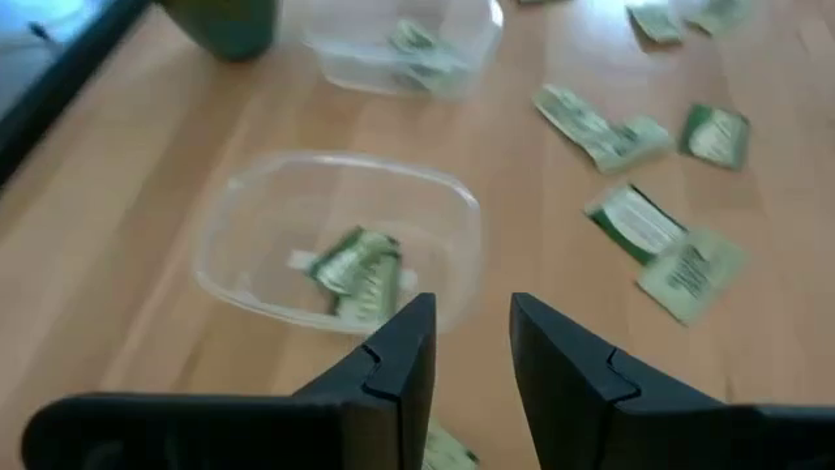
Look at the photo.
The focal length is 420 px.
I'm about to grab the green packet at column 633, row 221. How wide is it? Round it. Roughly 5 cm.
